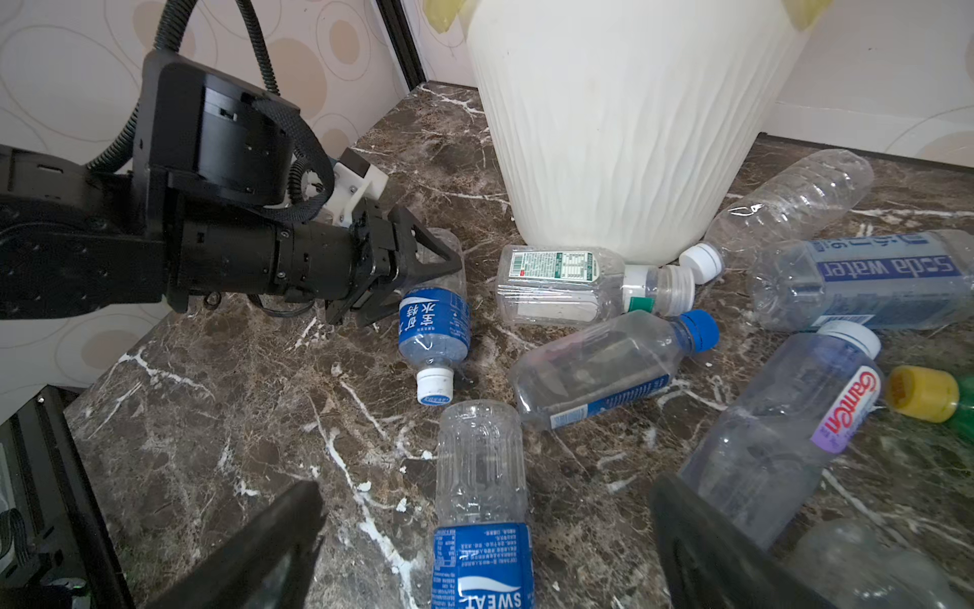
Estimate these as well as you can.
> Moving the white cap near (x=857, y=335) toward the Pocari Sweat bottle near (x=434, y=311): is that a move to the left or to the right in this view?
left
> To bring the blue label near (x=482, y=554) over to the white cap near (x=857, y=335), does the robot need to move it down or up in the image?
up
> Which way in the image, up or down, should the robot move the Pocari Sweat bottle to put it at the blue label?
down
> Compared with 1 in, is the Pocari Sweat bottle narrower? True or false?
false
> Which direction, right or left, would a robot push the blue label to get it to the white cap near (x=857, y=335)?
right
